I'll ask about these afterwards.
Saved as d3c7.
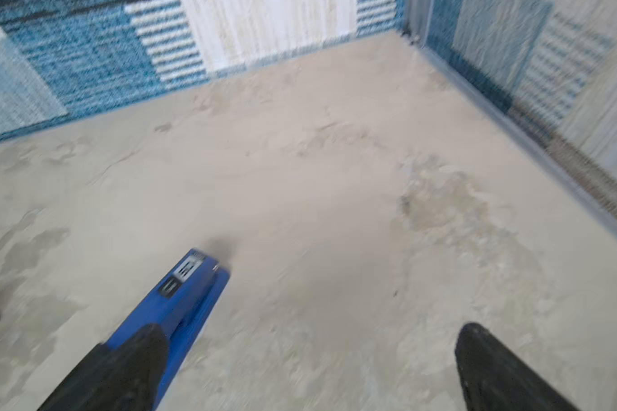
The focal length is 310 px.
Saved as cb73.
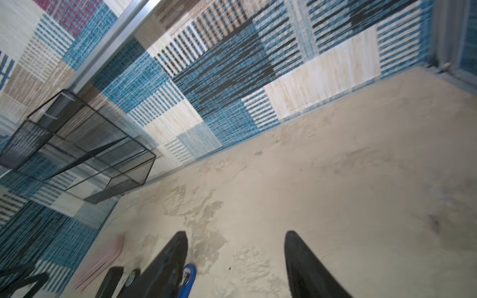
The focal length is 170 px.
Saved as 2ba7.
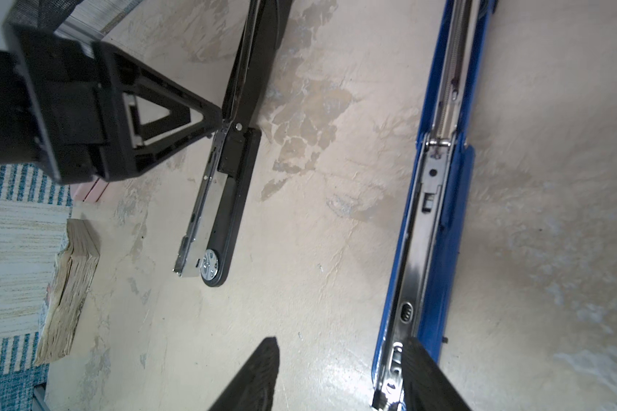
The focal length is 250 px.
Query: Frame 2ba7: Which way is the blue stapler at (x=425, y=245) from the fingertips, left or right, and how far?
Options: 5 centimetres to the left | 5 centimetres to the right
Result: 5 centimetres to the right
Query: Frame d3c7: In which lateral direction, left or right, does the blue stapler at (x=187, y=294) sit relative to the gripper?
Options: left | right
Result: left
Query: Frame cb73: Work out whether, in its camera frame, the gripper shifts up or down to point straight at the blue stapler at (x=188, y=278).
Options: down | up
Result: down
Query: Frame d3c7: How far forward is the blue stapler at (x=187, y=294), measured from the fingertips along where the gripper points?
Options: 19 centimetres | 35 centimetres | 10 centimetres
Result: 10 centimetres
